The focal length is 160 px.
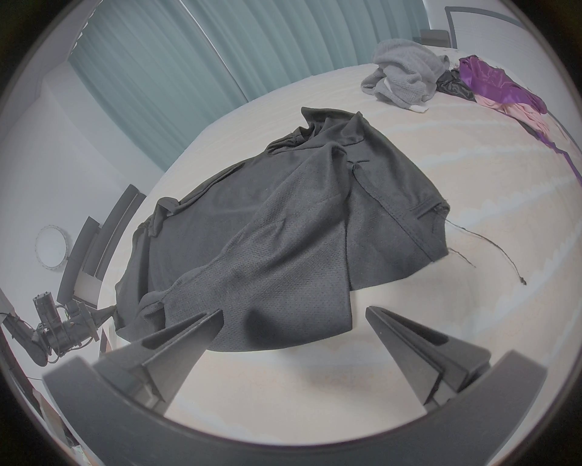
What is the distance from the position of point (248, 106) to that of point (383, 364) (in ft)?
3.65

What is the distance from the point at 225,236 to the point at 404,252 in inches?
6.96

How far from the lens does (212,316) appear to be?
0.263ft

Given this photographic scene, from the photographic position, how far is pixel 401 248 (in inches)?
3.86

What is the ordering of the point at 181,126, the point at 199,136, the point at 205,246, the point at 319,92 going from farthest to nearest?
the point at 181,126 > the point at 199,136 > the point at 319,92 > the point at 205,246

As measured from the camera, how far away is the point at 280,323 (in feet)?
0.34

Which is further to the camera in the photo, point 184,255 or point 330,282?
point 184,255

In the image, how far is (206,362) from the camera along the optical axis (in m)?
0.11

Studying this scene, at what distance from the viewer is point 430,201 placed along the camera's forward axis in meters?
0.10

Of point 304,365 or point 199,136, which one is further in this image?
point 199,136

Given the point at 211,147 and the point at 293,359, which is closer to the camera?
the point at 293,359

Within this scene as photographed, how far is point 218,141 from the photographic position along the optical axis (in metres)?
0.48

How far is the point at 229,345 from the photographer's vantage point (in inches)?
4.26

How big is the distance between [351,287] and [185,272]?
19.4 centimetres

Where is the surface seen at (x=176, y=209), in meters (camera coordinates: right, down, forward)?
(-0.233, -0.049, 0.276)

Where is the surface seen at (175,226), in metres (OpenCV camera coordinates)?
(-0.220, -0.013, 0.257)

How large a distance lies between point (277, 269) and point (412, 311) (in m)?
0.10

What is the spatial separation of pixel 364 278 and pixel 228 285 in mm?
110

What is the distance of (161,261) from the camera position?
0.22 m

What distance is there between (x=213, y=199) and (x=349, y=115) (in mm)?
251

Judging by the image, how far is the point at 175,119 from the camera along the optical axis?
1237 millimetres

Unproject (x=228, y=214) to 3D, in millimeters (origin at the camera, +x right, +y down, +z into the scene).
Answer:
(-82, -26, 199)

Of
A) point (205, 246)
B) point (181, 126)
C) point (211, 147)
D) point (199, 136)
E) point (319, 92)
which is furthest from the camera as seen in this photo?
point (181, 126)
